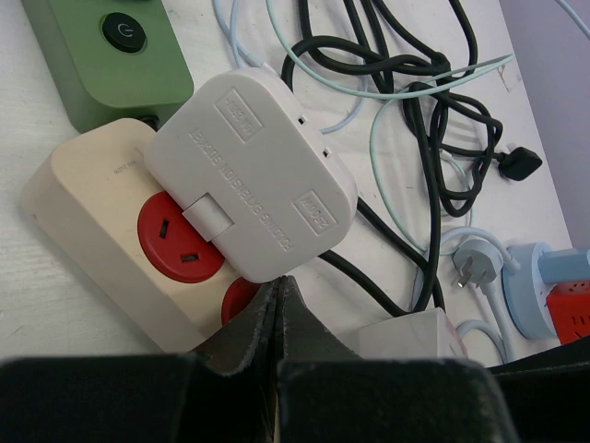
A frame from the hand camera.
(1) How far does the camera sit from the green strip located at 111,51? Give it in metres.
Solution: Around 0.136 metres.
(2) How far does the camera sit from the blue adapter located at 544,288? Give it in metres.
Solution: Around 0.360 metres.
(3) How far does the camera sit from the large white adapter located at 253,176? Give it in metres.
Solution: Around 0.110 metres.
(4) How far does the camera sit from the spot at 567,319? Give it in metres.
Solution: Around 0.345 metres.
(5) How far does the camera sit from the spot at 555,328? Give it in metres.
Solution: Around 0.354 metres.
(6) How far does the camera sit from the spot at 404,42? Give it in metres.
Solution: Around 0.340 metres.
